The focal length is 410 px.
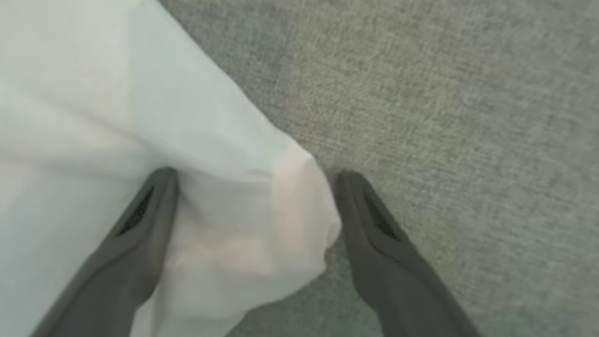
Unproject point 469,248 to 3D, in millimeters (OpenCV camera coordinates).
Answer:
(48, 23, 125)

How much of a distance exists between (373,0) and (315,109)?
3.3 centimetres

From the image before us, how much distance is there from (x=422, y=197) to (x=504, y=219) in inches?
0.97

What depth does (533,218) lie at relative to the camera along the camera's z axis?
127 millimetres

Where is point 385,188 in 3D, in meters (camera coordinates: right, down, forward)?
(0.024, 0.005, 0.121)

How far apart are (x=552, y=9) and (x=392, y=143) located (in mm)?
55

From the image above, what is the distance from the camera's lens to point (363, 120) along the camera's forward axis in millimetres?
116

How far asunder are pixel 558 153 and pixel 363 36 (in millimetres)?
64

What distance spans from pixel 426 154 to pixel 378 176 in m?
0.01

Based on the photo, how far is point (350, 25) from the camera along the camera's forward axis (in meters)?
0.11

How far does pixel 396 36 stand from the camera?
113 mm

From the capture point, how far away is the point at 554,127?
122 mm

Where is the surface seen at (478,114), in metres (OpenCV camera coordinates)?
(0.049, -0.015, 0.120)

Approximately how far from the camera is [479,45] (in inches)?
4.56

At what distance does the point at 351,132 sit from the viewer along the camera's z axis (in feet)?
0.38

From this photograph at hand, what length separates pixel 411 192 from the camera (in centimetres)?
12.2

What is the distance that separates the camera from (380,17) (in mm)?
111

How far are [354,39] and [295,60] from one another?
0.055ft
